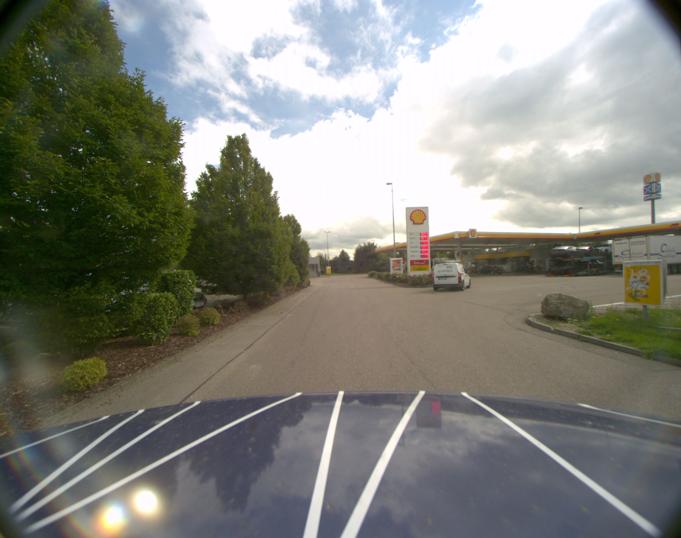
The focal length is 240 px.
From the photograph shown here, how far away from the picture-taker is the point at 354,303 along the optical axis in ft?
38.1

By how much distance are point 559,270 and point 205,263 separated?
115ft

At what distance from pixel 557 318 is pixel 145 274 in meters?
9.01

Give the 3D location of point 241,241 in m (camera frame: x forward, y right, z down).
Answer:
(8.07, -3.37, -1.03)

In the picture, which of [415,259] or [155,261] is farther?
[415,259]

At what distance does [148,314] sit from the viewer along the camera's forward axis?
4.28 m

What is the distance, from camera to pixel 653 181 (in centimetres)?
7813

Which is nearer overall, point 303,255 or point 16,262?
point 16,262

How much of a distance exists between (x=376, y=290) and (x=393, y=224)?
1445 cm

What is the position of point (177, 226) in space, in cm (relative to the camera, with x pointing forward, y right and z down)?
(361, -249, -67)

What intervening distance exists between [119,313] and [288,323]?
4.53 m

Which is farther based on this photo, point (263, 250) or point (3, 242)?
point (263, 250)

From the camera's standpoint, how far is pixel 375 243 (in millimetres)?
73115

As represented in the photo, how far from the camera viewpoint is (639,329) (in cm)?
511

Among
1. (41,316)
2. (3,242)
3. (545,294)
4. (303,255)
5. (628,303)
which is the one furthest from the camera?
(303,255)

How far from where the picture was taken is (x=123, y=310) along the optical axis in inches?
143

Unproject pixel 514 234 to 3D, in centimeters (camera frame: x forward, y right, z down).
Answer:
(3186, 2295, -492)

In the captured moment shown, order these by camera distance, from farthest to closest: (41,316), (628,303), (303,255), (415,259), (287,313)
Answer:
(415,259) → (303,255) → (287,313) → (628,303) → (41,316)

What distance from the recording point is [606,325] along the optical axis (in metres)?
5.60

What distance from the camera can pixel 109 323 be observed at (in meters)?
3.56

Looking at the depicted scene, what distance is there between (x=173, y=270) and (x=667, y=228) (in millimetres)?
46615

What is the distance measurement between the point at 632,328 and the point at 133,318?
9.79 m

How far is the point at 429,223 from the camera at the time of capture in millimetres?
21823
